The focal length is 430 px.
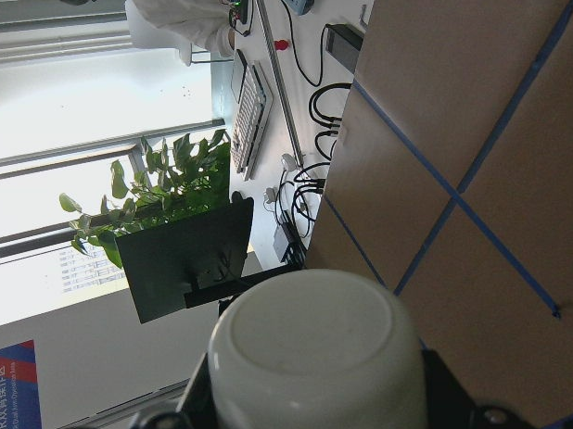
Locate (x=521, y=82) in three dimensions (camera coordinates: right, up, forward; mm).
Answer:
(210, 119, 385)

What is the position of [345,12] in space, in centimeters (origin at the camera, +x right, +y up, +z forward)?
(9.9, 34.0, 72.6)

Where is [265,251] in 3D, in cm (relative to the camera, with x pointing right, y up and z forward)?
(-7.2, -12.8, 148.9)

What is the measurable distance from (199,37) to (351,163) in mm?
1121

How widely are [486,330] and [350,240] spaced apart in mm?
292

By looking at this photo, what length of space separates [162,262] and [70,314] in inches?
71.82

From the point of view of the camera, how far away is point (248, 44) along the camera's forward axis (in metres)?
1.162

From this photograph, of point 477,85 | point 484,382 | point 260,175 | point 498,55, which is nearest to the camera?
point 498,55

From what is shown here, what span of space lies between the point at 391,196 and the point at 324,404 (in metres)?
0.536

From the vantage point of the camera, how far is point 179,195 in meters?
3.021

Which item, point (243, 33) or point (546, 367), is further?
point (243, 33)

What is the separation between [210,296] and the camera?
1158 mm

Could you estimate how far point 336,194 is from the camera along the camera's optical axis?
759 millimetres

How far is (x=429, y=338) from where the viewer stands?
2.013ft

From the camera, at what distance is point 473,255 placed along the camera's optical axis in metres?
0.494

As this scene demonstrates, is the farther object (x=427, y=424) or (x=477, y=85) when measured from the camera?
(x=477, y=85)

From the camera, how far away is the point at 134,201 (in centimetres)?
304.4

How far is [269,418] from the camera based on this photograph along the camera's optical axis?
0.099 metres

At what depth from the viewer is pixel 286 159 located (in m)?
1.076

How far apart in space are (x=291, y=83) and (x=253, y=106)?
0.211 meters

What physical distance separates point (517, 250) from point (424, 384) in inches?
14.76

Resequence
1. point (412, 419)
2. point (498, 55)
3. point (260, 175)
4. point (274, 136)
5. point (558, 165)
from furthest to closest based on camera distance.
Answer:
1. point (260, 175)
2. point (274, 136)
3. point (498, 55)
4. point (558, 165)
5. point (412, 419)
